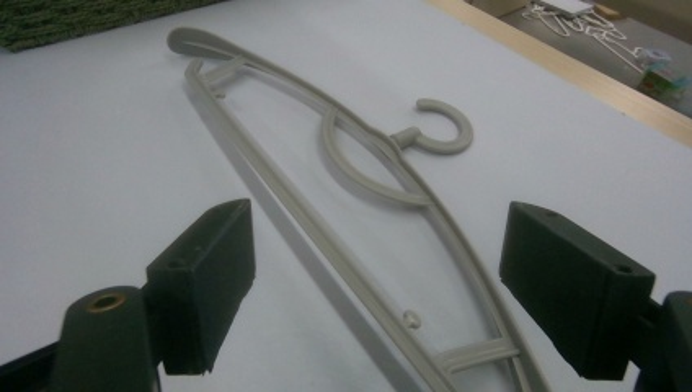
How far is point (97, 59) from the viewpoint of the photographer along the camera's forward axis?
0.328 metres

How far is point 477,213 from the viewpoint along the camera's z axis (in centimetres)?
25.4

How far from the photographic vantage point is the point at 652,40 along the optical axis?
1.823 m

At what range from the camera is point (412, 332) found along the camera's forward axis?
0.617 feet

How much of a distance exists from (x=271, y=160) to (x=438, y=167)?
12.8 cm

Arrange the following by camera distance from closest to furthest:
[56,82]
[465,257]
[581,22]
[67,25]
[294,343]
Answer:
[294,343] → [465,257] → [56,82] → [67,25] → [581,22]

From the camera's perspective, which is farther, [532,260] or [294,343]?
[294,343]

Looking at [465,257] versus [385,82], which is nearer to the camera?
[465,257]

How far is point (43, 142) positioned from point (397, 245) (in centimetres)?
27.1

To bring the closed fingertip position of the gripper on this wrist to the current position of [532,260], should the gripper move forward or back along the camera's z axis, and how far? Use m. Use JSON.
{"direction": "back", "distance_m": 0.026}

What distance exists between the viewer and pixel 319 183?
258 millimetres

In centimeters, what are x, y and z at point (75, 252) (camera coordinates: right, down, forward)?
(-16.3, 3.4, 21.2)

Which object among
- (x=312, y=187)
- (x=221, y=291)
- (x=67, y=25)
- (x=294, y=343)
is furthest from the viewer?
(x=67, y=25)

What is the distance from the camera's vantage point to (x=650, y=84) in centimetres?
151.7

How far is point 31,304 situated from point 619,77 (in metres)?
2.087

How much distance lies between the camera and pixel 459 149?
28.7cm

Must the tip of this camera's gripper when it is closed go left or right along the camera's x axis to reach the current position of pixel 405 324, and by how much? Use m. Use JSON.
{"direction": "right", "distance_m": 0.024}

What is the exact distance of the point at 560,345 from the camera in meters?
0.078

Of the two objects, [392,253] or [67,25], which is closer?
[392,253]

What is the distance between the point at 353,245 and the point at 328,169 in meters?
0.068

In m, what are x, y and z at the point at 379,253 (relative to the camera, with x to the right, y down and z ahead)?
(0.022, 0.037, 0.227)

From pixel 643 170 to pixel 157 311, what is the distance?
1.202 feet

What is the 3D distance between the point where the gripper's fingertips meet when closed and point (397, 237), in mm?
128

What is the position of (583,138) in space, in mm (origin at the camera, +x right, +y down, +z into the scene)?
(212, -52, 314)

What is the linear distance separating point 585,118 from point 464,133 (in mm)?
130

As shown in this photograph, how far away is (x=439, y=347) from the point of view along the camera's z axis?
195mm

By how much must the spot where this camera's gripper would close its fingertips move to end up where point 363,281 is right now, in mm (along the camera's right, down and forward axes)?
(2, 44, 97)
